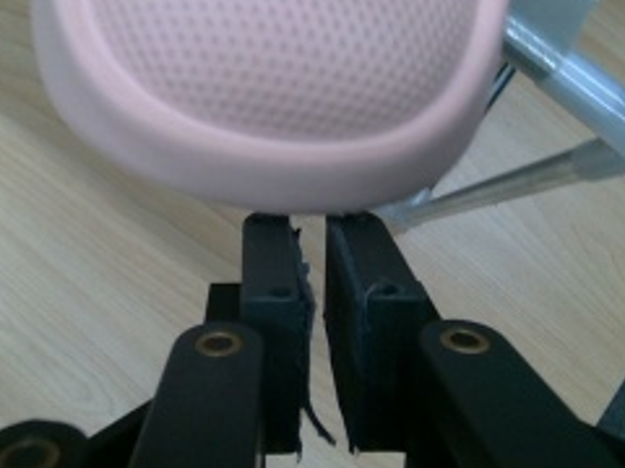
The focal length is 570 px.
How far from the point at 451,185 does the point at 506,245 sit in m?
0.046

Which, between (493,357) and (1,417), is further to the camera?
(1,417)

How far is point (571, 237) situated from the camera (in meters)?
0.338

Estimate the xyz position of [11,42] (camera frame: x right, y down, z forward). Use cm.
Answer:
(-16.6, -10.6, 29.4)

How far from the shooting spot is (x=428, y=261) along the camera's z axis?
0.323 metres

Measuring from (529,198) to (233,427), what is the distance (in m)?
0.310

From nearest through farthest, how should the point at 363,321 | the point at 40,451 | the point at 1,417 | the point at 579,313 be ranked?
the point at 40,451, the point at 363,321, the point at 1,417, the point at 579,313

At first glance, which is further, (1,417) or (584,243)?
(584,243)

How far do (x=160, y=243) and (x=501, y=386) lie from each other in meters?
0.256

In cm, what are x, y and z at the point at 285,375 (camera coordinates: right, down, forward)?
(-0.4, 2.0, 7.9)

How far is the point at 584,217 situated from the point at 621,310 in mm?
57

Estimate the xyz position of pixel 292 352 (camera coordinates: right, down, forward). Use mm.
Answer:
(-3, 16, 79)

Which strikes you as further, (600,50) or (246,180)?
(600,50)

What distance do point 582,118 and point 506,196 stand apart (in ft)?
0.208

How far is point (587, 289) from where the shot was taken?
337 mm

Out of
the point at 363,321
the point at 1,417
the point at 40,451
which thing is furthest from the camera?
the point at 1,417

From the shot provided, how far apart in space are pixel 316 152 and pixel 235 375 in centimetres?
3.9

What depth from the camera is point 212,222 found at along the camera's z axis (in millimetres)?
305

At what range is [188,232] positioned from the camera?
0.303 m

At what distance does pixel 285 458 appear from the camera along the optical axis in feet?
0.992

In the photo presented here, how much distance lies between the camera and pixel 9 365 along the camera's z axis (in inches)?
11.15

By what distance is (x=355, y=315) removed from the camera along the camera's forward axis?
8.1cm

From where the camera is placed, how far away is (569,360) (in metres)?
0.332
